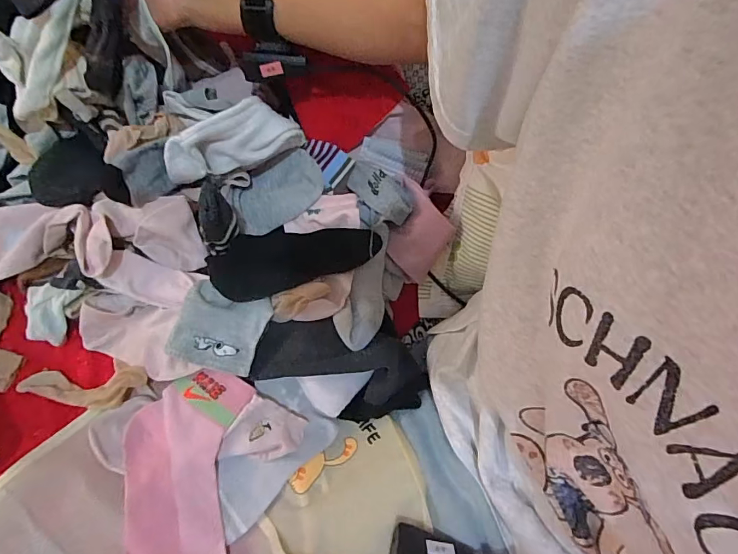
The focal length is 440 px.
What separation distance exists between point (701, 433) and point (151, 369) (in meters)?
0.449

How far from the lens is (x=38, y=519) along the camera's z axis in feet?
1.249

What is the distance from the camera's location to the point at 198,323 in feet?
1.385

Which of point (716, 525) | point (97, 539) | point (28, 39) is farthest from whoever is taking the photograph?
point (28, 39)

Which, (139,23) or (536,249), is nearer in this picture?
(536,249)

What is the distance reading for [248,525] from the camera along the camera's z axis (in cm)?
41.5

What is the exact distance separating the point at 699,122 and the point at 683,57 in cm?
2.6

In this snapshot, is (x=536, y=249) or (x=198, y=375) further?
(x=198, y=375)

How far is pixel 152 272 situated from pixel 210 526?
259 millimetres

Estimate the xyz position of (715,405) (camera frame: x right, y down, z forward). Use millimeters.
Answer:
(143, 53, 181)

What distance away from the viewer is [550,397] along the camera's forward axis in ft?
1.006

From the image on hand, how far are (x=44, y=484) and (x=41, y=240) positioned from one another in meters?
0.257

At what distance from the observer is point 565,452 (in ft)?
0.862

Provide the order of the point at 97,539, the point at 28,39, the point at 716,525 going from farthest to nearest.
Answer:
the point at 28,39 → the point at 97,539 → the point at 716,525

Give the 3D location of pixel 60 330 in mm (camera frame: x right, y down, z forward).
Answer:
(-337, 58, 478)

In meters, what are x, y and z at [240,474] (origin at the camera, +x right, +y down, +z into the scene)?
(-0.128, 0.197, 0.434)

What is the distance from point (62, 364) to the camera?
0.475 metres

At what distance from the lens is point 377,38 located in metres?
0.413

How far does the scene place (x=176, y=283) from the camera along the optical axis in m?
0.463

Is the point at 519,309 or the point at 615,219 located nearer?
the point at 615,219

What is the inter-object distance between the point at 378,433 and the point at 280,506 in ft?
0.374

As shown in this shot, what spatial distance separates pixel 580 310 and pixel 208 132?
0.382 m

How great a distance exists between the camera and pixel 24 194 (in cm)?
50.2
